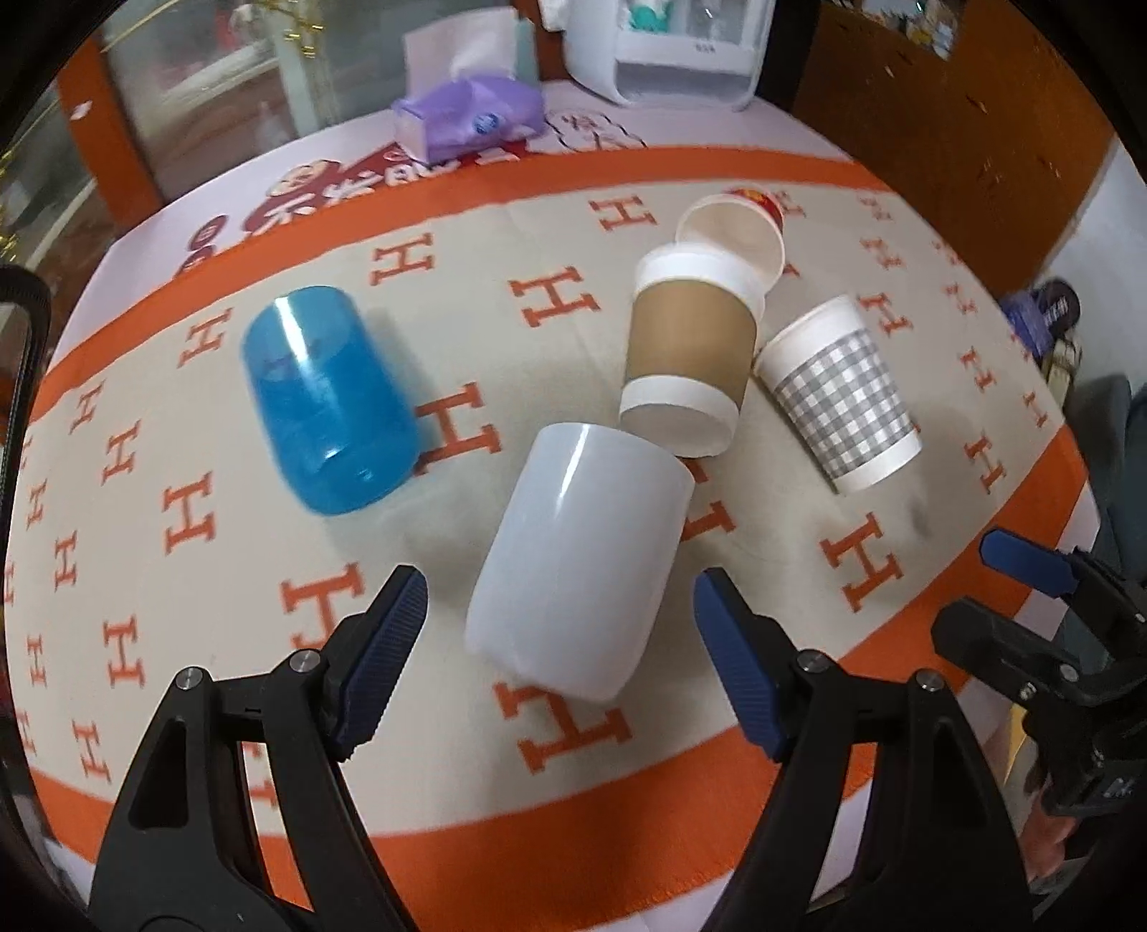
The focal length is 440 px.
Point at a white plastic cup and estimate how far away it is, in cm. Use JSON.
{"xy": [579, 561], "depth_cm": 13.8}
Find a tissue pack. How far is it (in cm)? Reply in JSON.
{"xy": [484, 111], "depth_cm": 32.8}
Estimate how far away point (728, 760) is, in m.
0.150
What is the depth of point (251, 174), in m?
0.386
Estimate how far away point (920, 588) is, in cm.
18.3
